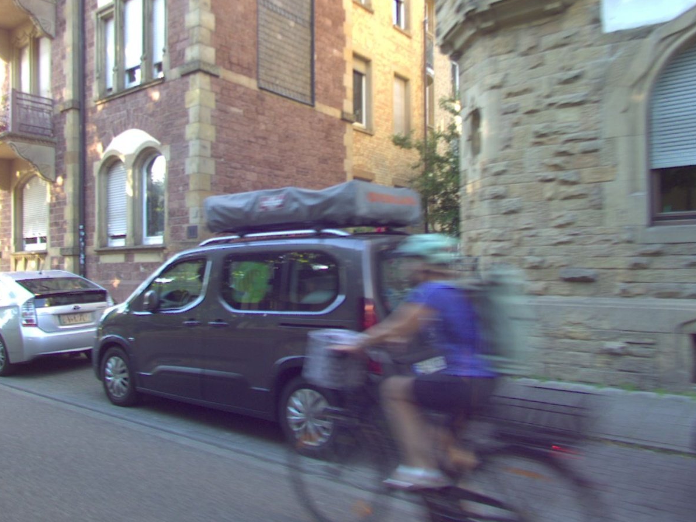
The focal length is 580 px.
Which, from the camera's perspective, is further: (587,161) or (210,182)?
(210,182)

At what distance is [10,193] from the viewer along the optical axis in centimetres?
1499

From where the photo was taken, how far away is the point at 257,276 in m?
5.09

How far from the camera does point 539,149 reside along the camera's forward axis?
7.46 meters

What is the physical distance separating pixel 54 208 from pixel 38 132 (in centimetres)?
186

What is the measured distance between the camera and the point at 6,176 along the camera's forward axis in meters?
15.1

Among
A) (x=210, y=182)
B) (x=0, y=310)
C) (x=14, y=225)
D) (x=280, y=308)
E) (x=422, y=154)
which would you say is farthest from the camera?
(x=422, y=154)

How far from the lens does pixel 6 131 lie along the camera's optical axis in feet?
42.8

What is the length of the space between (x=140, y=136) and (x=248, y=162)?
2.38 m

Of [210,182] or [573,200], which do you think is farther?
[210,182]

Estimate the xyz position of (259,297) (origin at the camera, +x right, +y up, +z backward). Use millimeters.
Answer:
(-778, -309, -5018)

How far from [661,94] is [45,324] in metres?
8.23

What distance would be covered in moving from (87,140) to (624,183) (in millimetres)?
11367

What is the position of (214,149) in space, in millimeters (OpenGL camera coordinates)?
(-2679, 2162, -11401)

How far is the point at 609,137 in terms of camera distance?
23.2 feet

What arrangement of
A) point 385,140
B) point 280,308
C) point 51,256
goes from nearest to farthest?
point 280,308 < point 51,256 < point 385,140

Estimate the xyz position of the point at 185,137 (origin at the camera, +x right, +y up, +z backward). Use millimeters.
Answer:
(-3222, 2385, -11242)

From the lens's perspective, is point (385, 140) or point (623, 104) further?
point (385, 140)

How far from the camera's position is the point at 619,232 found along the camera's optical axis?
7005mm

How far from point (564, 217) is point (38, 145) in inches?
468

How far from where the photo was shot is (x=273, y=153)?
1289 cm

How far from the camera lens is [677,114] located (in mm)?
6881

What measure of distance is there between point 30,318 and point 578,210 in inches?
286
